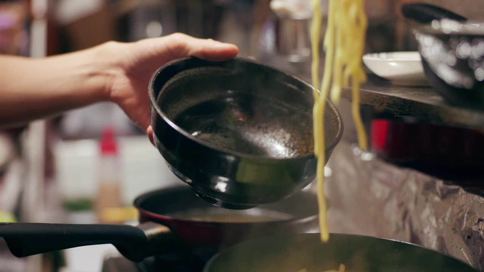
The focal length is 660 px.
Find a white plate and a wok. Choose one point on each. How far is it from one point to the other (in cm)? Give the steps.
White plate: at (397, 67), depth ≈ 67.0 cm
Wok: at (331, 254), depth ≈ 66.7 cm
Gap in the image plane ≈ 20.1 cm
Depth gap = 67.0 - 66.7 = 0.3 cm
Distance = sqrt(gap in the image plane^2 + depth gap^2) = sqrt(20.1^2 + 0.3^2) = 20.1 cm
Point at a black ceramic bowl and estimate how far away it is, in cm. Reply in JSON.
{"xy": [238, 129], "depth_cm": 68.0}
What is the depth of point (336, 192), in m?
0.946
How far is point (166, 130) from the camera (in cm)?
55.6
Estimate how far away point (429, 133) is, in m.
0.746
